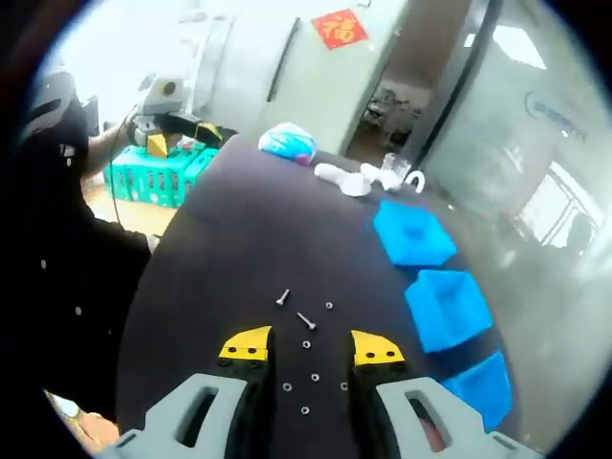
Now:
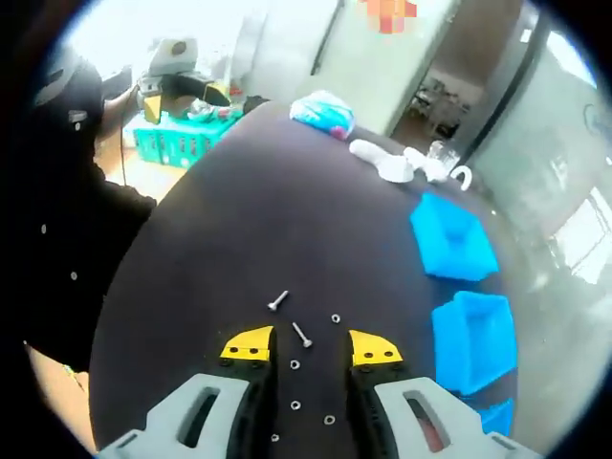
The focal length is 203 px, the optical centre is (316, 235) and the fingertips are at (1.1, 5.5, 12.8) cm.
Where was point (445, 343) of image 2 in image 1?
[421, 314]
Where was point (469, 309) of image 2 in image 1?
[435, 284]
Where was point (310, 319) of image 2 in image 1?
[309, 309]
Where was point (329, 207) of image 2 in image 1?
[306, 223]
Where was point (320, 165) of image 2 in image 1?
[293, 190]
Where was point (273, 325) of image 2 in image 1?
[272, 325]
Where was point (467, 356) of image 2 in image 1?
[440, 317]
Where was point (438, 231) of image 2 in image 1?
[399, 230]
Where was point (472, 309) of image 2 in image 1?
[438, 284]
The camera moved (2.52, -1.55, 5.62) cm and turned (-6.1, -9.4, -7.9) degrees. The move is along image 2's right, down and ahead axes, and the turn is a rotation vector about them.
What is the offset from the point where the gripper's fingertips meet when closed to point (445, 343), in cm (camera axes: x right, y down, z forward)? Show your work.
Same point in image 1: (421, 314)
Lens distortion: too large to triangulate
Depth ~ 17.4 cm
Right of the camera ~ 14.8 cm
Down from the camera ~ 12.4 cm
Offset = (right, down, depth) - fingertips = (14.8, 12.4, 17.4) - (1.1, 5.5, 12.8) = (13.7, 6.9, 4.6) cm
Between the fingers? no
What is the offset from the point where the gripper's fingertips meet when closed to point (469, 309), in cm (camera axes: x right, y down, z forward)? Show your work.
Same point in image 1: (435, 284)
Lens distortion: too large to triangulate
Depth ~ 20.4 cm
Right of the camera ~ 20.7 cm
Down from the camera ~ 10.0 cm
Offset = (right, down, depth) - fingertips = (20.7, 10.0, 20.4) - (1.1, 5.5, 12.8) = (19.6, 4.5, 7.6) cm
Between the fingers? no
